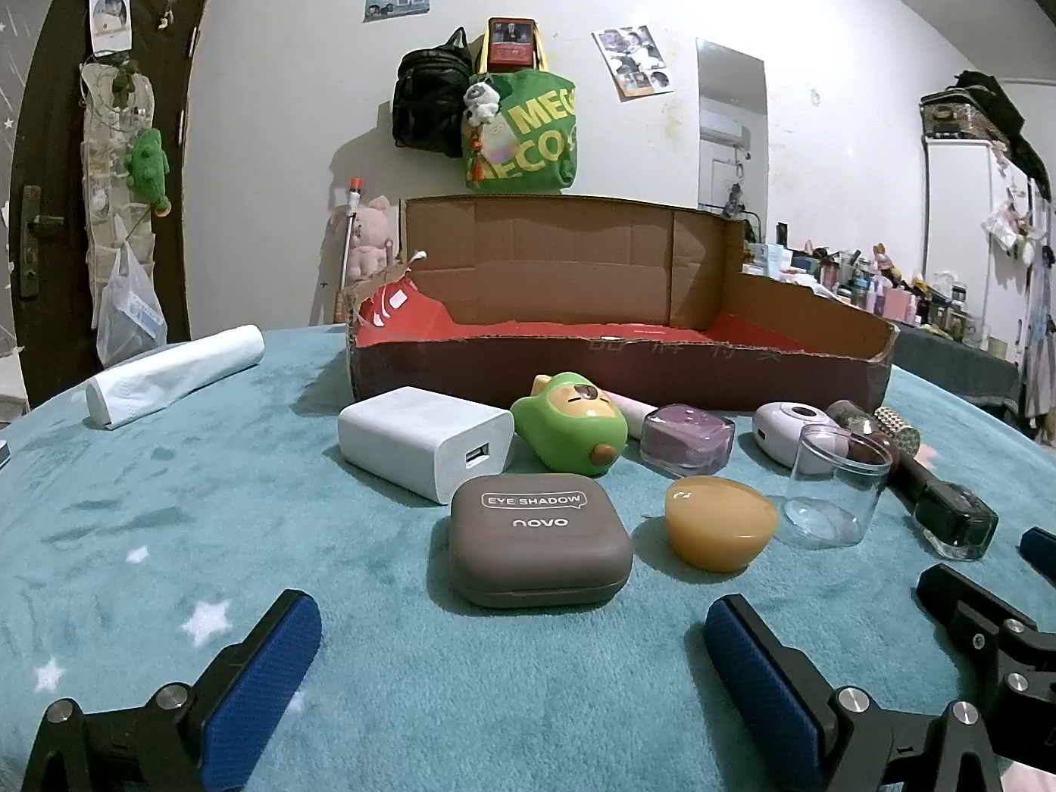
Moving a pointer leftward across the image, is the white roll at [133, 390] reached after the green toy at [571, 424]?
Yes.
If a push sent the green toy sliding toward the white roll, which direction would it head from the camera's viewpoint, right or left?
Left.
